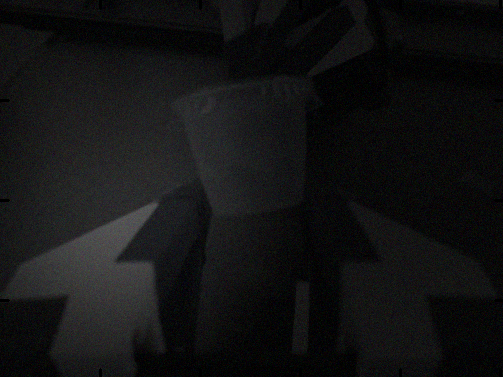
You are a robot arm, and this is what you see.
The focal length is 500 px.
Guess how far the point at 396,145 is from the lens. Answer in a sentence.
In camera coordinates, the point at 396,145 has a depth of 481 millimetres.

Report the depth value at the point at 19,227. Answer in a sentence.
The range from the camera to the point at 19,227 is 369 millimetres.

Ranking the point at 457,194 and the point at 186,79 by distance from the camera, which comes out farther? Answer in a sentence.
Checking the point at 457,194 against the point at 186,79, the farther from the camera turns out to be the point at 186,79.

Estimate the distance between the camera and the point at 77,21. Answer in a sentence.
The depth at the point at 77,21 is 629 millimetres.

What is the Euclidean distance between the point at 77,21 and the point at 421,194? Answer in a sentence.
The distance separating the point at 77,21 and the point at 421,194 is roughly 468 millimetres.

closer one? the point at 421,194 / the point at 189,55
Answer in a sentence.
From the camera's viewpoint, the closer of the point at 421,194 and the point at 189,55 is the point at 421,194.

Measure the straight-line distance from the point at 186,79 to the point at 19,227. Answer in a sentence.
The point at 186,79 and the point at 19,227 are 254 millimetres apart.

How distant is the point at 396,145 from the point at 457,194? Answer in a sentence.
The 3D distance between the point at 457,194 and the point at 396,145 comes to 79 millimetres.

